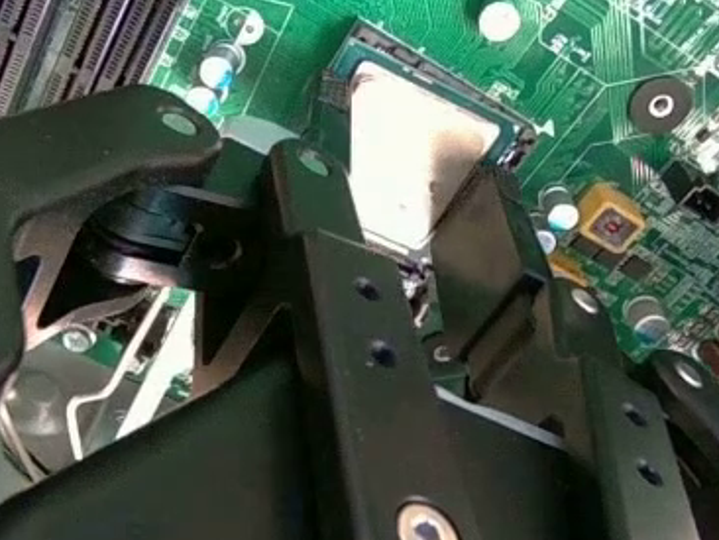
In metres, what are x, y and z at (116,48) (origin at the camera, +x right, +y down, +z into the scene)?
(-0.045, -0.041, 0.143)

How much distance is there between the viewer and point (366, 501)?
0.066m

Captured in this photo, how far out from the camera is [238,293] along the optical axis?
0.371 ft

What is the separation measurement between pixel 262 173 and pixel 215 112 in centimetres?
4.4

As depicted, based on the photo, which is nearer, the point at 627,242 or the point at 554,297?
the point at 554,297

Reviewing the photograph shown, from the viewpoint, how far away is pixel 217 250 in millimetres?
112

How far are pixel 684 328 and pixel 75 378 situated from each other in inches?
6.11

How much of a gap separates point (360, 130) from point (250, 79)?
0.078 feet

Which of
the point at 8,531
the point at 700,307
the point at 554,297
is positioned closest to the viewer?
the point at 8,531

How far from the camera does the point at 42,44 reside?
0.472 feet

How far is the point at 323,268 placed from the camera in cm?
9.1

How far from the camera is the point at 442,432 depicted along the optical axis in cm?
7.8

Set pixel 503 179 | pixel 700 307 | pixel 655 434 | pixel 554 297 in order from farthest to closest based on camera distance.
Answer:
pixel 700 307 > pixel 503 179 > pixel 554 297 > pixel 655 434

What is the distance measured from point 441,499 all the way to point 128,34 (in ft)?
0.354

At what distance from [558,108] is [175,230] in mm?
82

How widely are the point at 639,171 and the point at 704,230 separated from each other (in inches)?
0.85

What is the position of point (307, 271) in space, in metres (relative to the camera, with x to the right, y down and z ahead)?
(-0.006, 0.000, 0.089)

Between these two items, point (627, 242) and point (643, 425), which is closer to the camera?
point (643, 425)

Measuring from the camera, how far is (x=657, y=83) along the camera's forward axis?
5.80 inches

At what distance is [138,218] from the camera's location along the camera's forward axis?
0.105m

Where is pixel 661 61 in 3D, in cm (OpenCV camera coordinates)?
(5.7, -4.0, 14.5)

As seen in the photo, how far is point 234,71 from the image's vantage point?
0.482ft

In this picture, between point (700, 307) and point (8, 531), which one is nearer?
point (8, 531)
